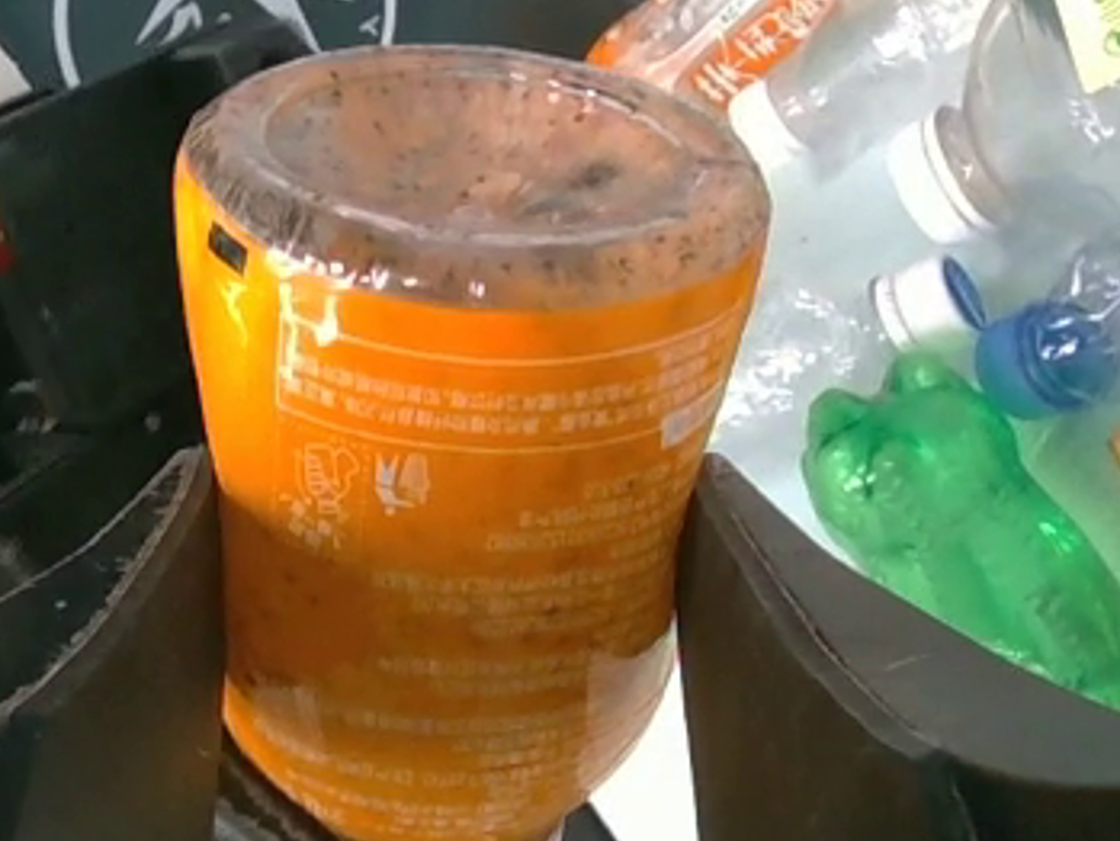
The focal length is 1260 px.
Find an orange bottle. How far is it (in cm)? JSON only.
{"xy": [470, 264], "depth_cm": 10.3}
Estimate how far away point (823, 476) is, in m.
0.374
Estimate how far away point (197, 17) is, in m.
0.459
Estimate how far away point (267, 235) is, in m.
0.107
